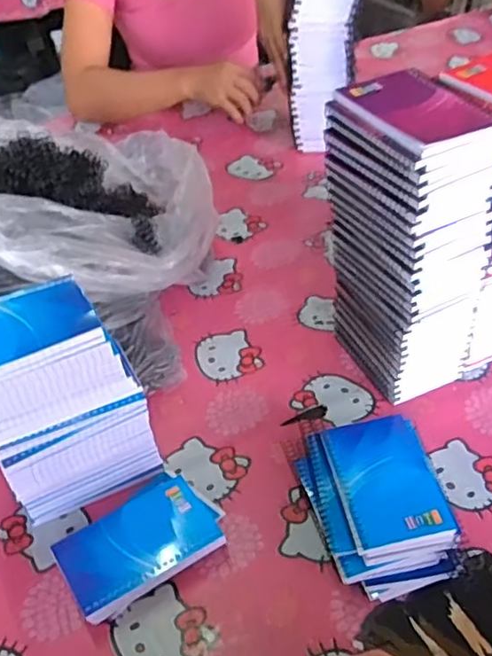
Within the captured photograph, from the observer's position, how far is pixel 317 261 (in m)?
0.89

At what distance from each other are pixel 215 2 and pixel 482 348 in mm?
954

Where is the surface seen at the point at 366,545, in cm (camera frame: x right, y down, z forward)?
(9.9, 17.9, 49.9)

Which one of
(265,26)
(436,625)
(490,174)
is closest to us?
(436,625)

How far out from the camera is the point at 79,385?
54.5 centimetres

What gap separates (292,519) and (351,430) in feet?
0.34

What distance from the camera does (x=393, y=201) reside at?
1.797ft

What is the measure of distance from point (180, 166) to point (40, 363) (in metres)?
0.40

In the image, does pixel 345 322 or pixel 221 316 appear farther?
pixel 221 316

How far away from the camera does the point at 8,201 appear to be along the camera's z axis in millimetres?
643

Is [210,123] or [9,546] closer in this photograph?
[9,546]

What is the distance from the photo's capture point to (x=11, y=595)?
1.814ft

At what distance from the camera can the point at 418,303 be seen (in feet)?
1.93

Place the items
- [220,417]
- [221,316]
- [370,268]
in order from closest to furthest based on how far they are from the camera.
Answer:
[370,268] → [220,417] → [221,316]

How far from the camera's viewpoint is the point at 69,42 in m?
1.23

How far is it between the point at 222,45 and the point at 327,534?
1.13m

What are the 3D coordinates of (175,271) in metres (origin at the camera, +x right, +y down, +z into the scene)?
(-0.079, -0.061, 0.745)

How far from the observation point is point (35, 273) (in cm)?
62.0

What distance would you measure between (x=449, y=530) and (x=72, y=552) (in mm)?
327

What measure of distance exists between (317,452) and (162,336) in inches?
9.48

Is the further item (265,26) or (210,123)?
(210,123)

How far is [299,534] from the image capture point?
57.4cm

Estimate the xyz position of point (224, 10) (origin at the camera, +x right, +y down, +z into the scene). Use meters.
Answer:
(-0.037, -0.605, 1.338)
